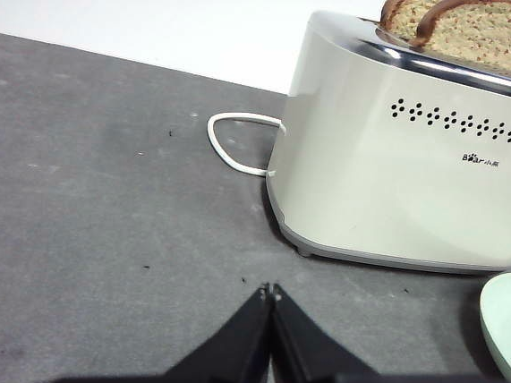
Prompt: In terms of horizontal position, does the gripper sit left of the bread seen at (498,35)? Answer yes or no.
Response: Yes

Prompt: in this photo, which way does the toaster seen at (409,163) have to slide to end up at the bread seen at (498,35): right or left?
Response: Right

Prompt: Does the gripper undershoot the bread seen at (498,35) with its fingertips when it advances 100 millimetres in its pointing direction? Answer yes or no.
Response: Yes

Prompt: If someone slid the toaster seen at (409,163) over to the bread seen at (498,35), would it travel up or down in the frame?
Response: Up

